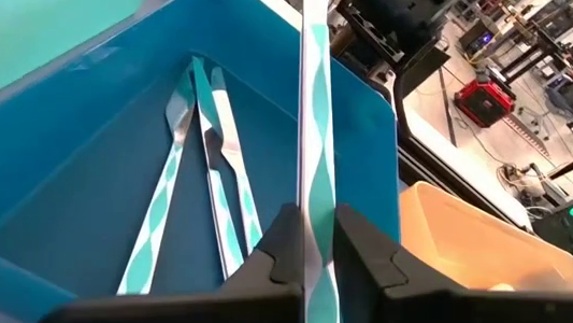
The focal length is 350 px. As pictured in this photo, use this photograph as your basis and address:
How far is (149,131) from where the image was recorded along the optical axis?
0.227 meters

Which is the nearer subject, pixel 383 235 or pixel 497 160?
pixel 383 235

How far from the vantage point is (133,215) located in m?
0.187

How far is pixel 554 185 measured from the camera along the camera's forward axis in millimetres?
3473

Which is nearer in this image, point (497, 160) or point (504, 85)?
point (497, 160)

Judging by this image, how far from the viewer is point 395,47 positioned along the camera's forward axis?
318 mm

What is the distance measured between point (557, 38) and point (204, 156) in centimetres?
518.2

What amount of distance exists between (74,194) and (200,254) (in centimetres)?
7.2

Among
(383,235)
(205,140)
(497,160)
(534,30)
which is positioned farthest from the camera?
(534,30)

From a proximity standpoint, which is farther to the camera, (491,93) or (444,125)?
(491,93)

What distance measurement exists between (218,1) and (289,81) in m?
0.085

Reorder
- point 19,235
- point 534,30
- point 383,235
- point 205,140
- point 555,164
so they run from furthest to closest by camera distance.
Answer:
point 534,30 > point 555,164 > point 205,140 > point 19,235 > point 383,235

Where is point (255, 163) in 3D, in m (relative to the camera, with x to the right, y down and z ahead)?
(-0.024, 0.001, 0.265)

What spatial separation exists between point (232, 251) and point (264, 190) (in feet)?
0.207

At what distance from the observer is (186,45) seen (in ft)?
0.908

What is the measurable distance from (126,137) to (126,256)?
7.7cm

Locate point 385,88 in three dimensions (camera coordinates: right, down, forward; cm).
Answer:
(10.1, -7.4, 36.1)

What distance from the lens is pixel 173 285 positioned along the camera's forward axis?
17.5cm

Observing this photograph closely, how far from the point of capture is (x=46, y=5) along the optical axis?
0.169m

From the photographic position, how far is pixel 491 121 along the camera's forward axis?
373.5cm

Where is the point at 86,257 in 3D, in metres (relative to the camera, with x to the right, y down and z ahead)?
(-0.094, 0.045, 0.161)

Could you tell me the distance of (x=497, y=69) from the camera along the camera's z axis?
14.048ft
